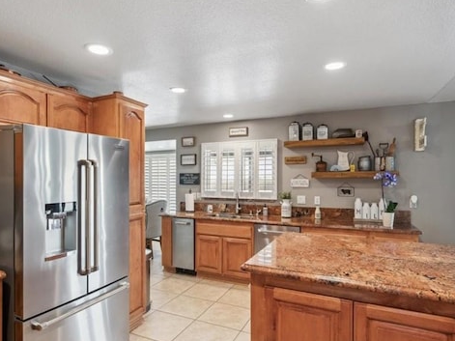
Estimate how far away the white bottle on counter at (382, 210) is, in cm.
363.9
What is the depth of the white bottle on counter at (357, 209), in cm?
373.6
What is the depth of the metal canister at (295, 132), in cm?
405.5
